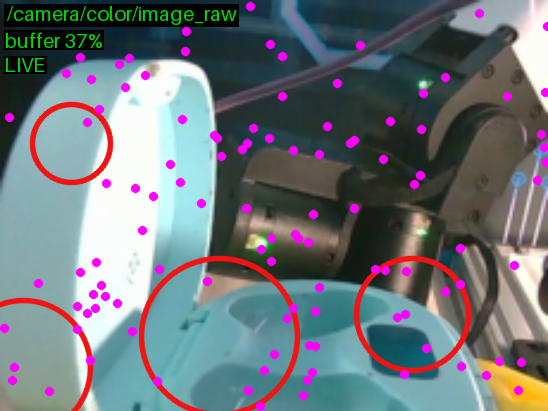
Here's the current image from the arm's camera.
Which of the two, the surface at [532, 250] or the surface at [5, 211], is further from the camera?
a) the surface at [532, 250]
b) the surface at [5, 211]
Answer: a)
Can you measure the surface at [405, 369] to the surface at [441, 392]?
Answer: 0.6 cm
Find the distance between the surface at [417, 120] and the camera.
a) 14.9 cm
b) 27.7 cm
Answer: b)
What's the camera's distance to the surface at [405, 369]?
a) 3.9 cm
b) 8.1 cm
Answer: b)
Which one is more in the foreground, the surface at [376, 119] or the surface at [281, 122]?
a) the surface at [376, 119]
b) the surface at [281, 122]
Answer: a)
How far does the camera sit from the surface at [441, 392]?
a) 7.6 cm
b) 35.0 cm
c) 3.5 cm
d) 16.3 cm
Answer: a)
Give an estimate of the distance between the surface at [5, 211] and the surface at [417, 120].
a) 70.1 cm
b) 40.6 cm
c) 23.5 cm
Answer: c)
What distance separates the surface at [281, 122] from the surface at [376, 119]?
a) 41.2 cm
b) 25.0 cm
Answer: a)
